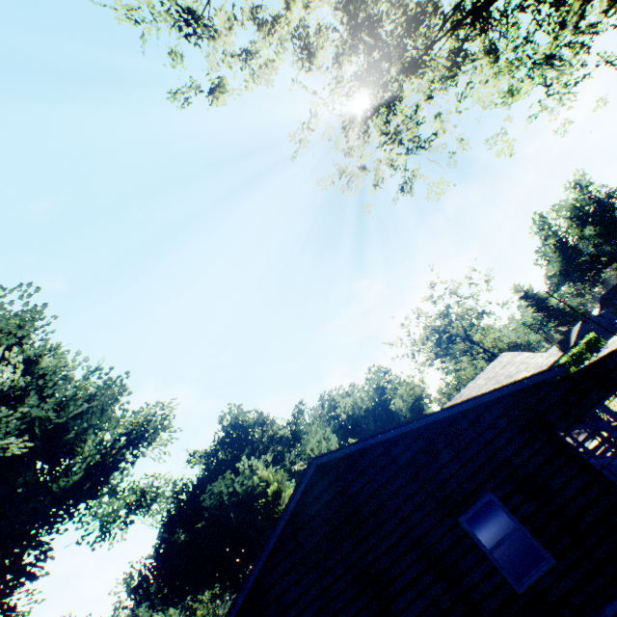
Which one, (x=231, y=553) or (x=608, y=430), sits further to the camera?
(x=231, y=553)

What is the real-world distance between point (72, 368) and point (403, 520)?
2858 cm

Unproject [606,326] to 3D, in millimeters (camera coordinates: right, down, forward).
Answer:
(63774, 3812, 65938)

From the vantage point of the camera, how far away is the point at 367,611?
7.33 meters

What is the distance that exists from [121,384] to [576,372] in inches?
1248

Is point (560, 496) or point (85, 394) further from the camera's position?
point (85, 394)

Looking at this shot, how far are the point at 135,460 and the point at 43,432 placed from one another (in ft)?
28.6

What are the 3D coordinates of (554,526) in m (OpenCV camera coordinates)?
(5.38, 4.77, 6.73)

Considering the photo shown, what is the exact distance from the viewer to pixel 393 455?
841 cm

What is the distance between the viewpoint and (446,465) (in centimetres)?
789

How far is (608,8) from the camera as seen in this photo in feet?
38.4

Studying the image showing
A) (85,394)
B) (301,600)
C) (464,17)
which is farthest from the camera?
(85,394)

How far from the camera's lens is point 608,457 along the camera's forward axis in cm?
867

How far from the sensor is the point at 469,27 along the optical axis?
39.9 ft

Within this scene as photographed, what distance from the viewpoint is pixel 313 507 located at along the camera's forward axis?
28.3ft

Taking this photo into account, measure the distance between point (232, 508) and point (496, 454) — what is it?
37.4m

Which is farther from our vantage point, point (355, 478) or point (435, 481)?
point (355, 478)

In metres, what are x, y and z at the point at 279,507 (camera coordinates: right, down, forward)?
(-3.12, 21.11, 32.72)

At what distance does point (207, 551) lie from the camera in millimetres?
36406

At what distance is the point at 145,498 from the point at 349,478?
2746cm

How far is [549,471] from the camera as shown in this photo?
7113 mm

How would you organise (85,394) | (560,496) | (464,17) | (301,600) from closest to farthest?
(560,496), (301,600), (464,17), (85,394)

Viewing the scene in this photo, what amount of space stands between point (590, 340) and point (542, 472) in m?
69.7
